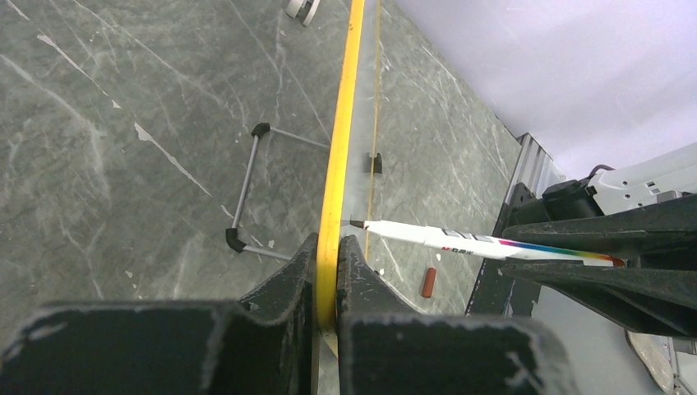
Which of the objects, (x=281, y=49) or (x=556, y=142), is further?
(x=556, y=142)

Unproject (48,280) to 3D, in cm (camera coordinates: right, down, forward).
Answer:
(-22.2, 5.9, 26.0)

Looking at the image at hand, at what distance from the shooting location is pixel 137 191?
1.041 feet

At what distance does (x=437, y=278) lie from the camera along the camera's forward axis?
479 mm

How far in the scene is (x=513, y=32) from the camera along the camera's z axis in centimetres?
71.3

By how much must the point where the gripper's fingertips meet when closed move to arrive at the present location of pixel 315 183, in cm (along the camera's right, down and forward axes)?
(-3.3, -3.8, 28.2)

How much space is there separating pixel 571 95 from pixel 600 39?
0.112 meters

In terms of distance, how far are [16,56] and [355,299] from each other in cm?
39.8

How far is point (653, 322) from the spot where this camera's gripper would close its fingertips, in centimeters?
15.4

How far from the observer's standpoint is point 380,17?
673 millimetres

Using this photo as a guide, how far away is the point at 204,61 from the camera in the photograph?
1.355ft

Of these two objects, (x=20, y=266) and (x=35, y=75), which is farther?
(x=35, y=75)

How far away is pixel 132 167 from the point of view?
12.72 inches

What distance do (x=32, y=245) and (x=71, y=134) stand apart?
0.333 ft

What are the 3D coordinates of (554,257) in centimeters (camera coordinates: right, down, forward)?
(9.6, 2.7, 16.4)

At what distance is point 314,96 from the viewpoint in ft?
1.603

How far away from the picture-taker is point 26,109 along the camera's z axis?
0.295 m

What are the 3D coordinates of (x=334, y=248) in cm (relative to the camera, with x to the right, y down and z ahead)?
(-0.4, 1.5, 10.9)

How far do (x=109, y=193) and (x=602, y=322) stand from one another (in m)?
0.813

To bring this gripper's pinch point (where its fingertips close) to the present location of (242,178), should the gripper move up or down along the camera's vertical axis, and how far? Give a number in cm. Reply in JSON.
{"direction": "up", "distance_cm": 4.0}

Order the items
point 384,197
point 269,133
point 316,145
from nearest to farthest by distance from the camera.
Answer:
point 269,133, point 316,145, point 384,197

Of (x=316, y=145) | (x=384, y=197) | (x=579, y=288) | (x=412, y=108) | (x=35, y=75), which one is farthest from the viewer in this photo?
(x=412, y=108)

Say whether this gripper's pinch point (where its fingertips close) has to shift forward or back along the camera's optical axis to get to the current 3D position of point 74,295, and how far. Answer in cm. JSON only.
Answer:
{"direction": "forward", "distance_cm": 11.5}

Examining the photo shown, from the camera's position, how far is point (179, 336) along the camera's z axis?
0.031 meters

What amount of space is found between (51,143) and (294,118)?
248 mm

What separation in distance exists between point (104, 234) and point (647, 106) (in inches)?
35.19
